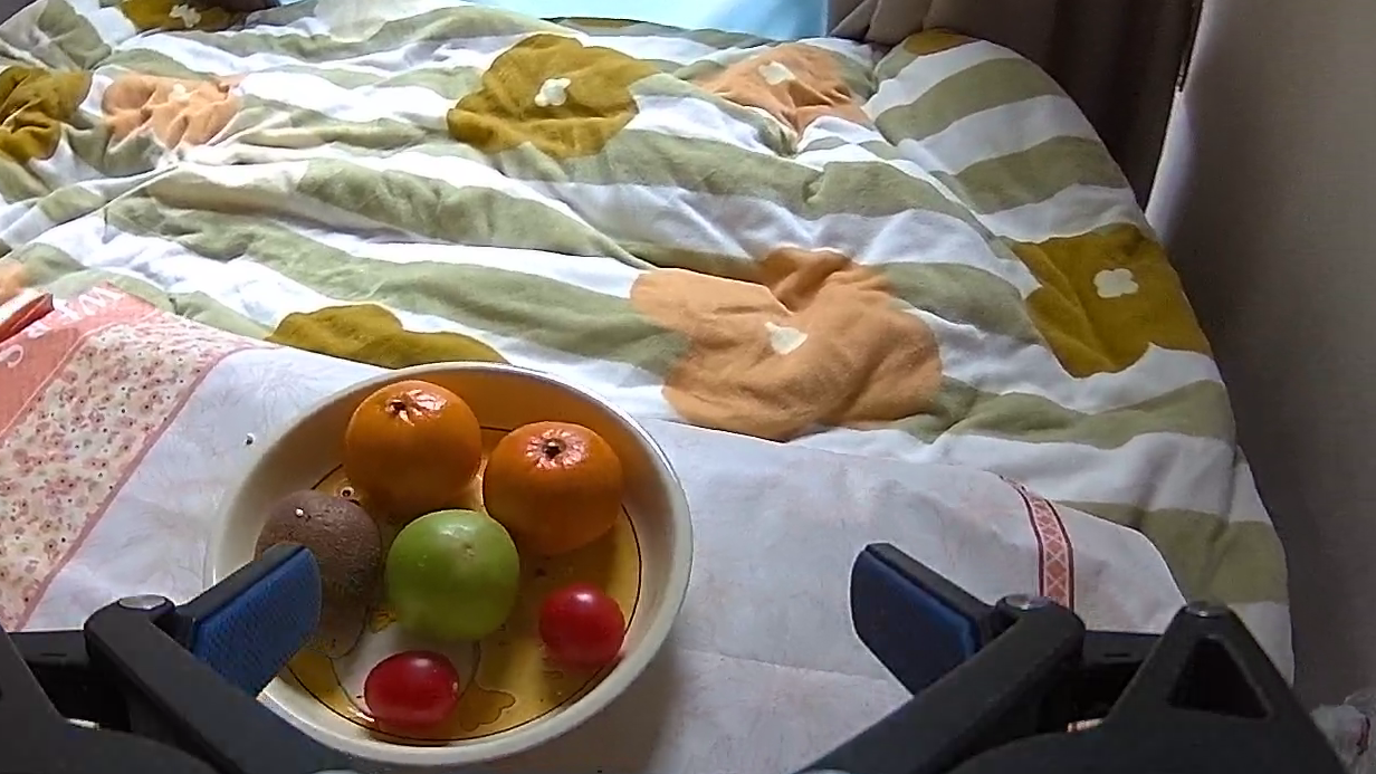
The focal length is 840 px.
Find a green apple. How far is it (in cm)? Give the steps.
Pixel: (454, 573)
Endpoints: (445, 511), (459, 641)
Size in the image = √((459 − 445)² + (641 − 511)²) = 131 px
Real size ≈ 5.0 cm
Depth = focal length × real size ÷ size in the image = 840 × 5.0 ÷ 131 = 32.1 cm
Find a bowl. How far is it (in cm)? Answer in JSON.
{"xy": [671, 561], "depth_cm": 31.7}
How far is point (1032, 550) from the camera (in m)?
0.333
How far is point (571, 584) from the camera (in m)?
0.338
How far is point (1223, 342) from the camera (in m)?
0.900
